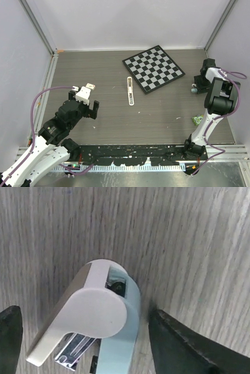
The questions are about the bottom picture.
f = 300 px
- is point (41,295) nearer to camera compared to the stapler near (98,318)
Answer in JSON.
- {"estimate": false}
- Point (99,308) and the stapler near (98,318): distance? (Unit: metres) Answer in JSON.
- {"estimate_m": 0.005}
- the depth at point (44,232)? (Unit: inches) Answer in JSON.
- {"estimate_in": 5.3}
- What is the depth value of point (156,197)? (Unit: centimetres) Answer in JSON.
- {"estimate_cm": 12.4}
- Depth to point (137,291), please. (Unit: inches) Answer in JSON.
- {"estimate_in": 5.5}
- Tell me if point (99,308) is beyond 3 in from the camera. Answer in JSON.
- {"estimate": true}
